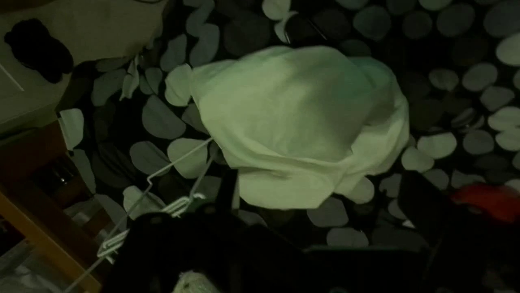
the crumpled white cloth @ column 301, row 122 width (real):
11 in
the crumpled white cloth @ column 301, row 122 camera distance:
16 in
